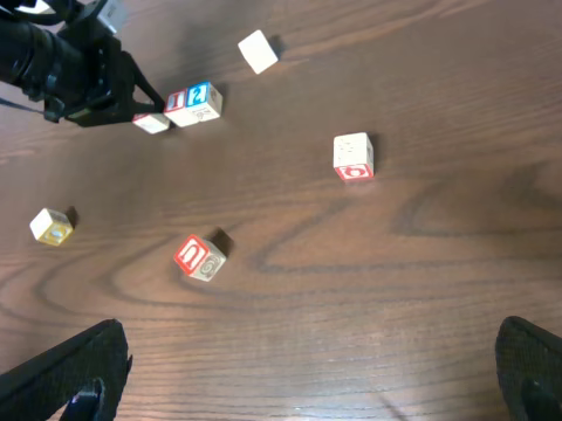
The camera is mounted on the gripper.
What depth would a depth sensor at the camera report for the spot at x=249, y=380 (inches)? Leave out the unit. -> 12.9
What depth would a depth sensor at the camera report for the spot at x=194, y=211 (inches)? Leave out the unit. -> 16.5
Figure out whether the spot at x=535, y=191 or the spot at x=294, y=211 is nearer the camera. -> spot at x=535, y=191
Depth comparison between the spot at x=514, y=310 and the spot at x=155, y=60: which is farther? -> spot at x=155, y=60
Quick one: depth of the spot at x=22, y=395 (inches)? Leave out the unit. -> 2.6
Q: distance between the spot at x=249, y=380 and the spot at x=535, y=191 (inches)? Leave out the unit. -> 11.0
